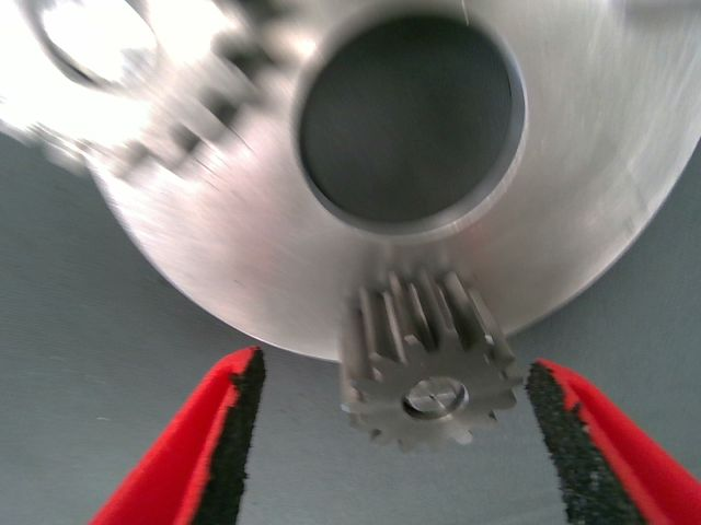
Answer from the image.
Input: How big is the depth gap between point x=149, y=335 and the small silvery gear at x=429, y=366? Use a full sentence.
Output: The distance from the camera to point x=149, y=335 exceeds that to the small silvery gear at x=429, y=366 by 0.032m.
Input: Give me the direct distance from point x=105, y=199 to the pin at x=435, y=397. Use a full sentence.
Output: The segment joining point x=105, y=199 and the pin at x=435, y=397 has a length of 0.090m.
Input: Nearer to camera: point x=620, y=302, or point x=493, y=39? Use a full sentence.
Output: Of the two, point x=620, y=302 and point x=493, y=39, the one nearest the camera is point x=493, y=39.
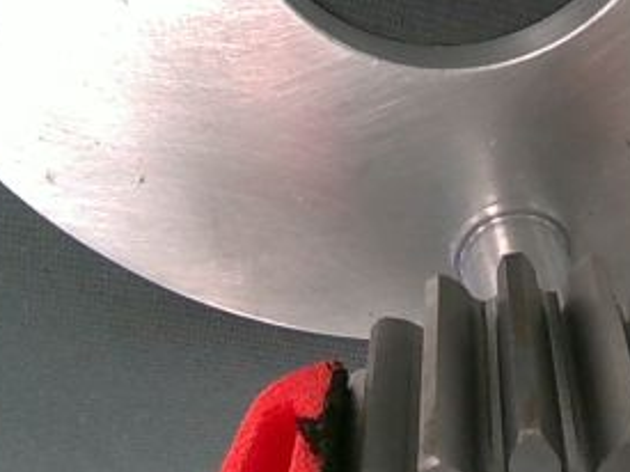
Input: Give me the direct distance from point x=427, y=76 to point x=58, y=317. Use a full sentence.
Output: The segment joining point x=427, y=76 and point x=58, y=317 has a length of 0.067m.
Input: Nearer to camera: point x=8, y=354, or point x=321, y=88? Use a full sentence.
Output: Of the two, point x=8, y=354 and point x=321, y=88, the one nearest the camera is point x=321, y=88.
